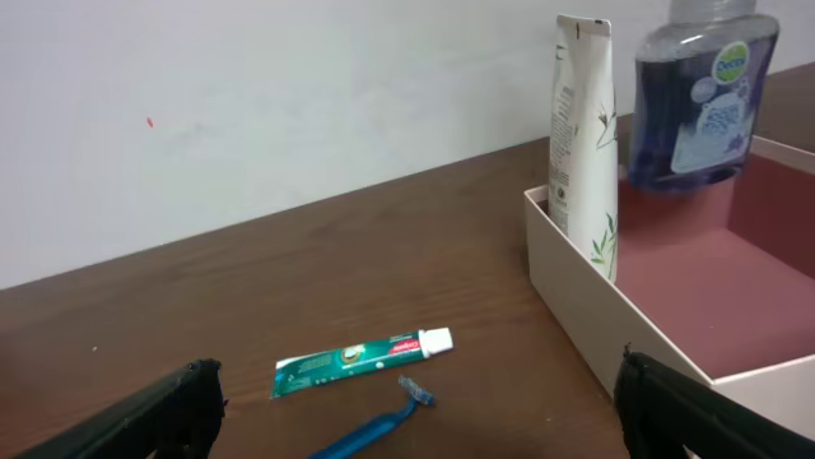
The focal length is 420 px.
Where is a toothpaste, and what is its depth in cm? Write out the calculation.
Position in the image: (303, 371)
Endpoints: (275, 379), (450, 334)
Apparent size = sqrt((450 - 275)^2 + (379 - 334)^2) = 181 px
True size ≈ 14.3 cm
Depth = focal length * true size / apparent size = 420 * 14.3 / 181 = 33.2 cm
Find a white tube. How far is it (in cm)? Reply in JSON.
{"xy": [583, 101], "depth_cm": 23.4}
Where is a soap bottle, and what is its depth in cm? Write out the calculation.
Position in the image: (703, 56)
Endpoints: (637, 79), (757, 109)
Apparent size = sqrt((757 - 637)^2 + (109 - 79)^2) = 124 px
True size ≈ 7.1 cm
Depth = focal length * true size / apparent size = 420 * 7.1 / 124 = 24.0 cm
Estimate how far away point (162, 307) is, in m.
0.455
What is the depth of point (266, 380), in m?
0.335
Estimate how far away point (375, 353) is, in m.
0.318
